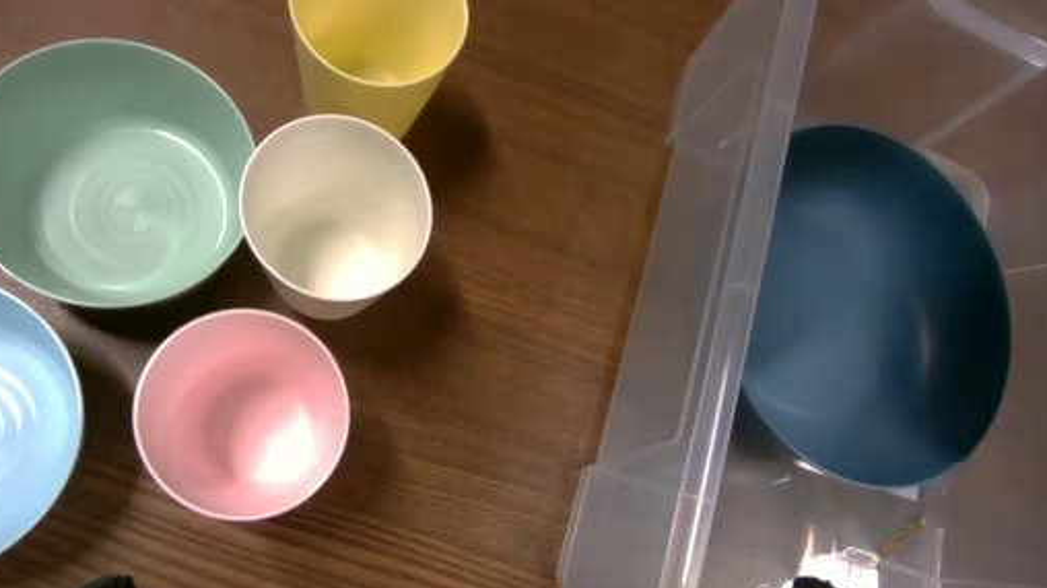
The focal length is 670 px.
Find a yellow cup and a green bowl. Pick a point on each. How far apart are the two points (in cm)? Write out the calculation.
Yellow cup: pixel (378, 44), depth: about 34.9 cm
Green bowl: pixel (104, 141), depth: about 32.3 cm
Difference in the image plane: about 14.3 cm
Depth difference = 34.9 - 32.3 = 2.6 cm
Distance = sqrt(difference in the image plane^2 + depth difference^2) = sqrt(14.3^2 + 2.6^2) = 14.5 cm
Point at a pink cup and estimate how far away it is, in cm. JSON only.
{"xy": [242, 399], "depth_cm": 31.4}
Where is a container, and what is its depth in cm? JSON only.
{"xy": [980, 553], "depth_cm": 40.4}
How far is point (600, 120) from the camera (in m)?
0.398
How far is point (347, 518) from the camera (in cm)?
32.8
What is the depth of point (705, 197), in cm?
32.4
